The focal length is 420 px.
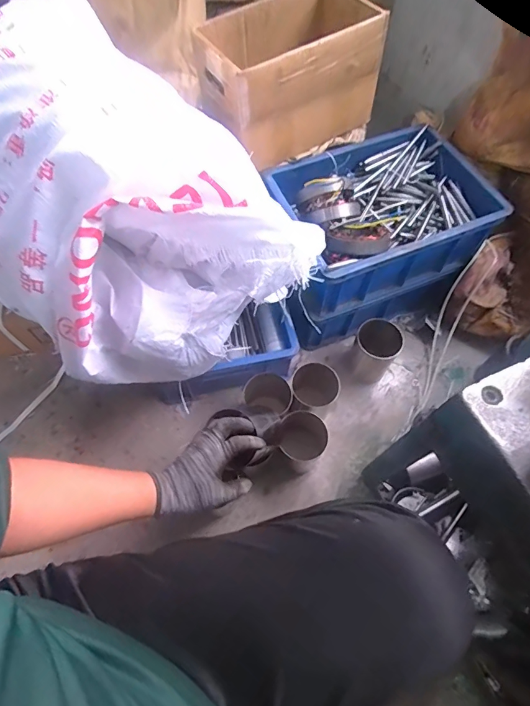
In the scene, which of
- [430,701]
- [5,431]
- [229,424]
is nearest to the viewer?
[229,424]

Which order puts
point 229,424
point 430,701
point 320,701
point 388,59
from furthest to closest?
point 388,59
point 430,701
point 229,424
point 320,701

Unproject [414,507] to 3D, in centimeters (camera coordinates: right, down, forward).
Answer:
(28.0, 29.0, 79.4)

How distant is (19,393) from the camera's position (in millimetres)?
922

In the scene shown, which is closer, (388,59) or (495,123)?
(495,123)

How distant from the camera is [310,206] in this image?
824 millimetres

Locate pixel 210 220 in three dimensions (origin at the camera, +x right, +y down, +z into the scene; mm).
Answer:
(-63, -153, 474)

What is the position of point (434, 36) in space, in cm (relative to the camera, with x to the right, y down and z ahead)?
(51.2, -95.7, 125.8)

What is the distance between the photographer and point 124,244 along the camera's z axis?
640 mm

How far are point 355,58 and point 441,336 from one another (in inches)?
23.73

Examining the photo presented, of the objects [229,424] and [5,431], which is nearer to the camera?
[229,424]

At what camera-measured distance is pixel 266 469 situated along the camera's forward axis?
84.8 centimetres

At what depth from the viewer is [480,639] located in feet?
2.323

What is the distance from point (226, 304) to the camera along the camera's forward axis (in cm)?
59.4

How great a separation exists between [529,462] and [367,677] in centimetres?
25.7

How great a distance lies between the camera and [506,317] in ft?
3.121

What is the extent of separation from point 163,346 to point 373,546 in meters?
0.361

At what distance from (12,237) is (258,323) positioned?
46.4cm

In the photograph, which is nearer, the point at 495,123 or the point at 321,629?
the point at 321,629

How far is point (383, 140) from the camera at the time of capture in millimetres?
934

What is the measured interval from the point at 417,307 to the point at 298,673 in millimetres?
858

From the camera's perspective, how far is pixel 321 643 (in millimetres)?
346

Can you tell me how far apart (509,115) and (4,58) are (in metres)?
0.923
